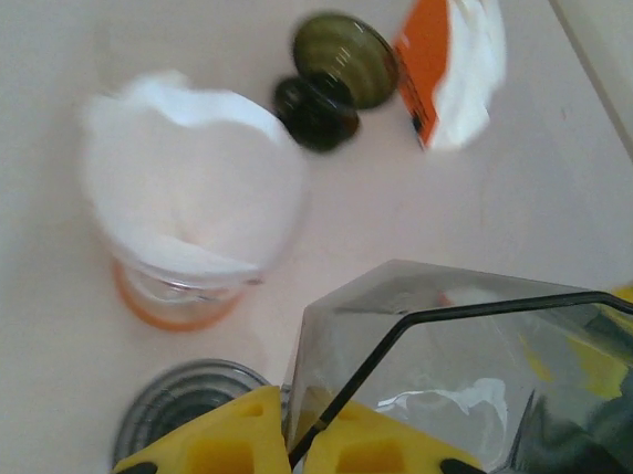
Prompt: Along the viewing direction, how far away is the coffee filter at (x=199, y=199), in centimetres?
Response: It's 19.8cm away.

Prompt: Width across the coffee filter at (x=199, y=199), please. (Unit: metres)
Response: Probably around 0.104m.

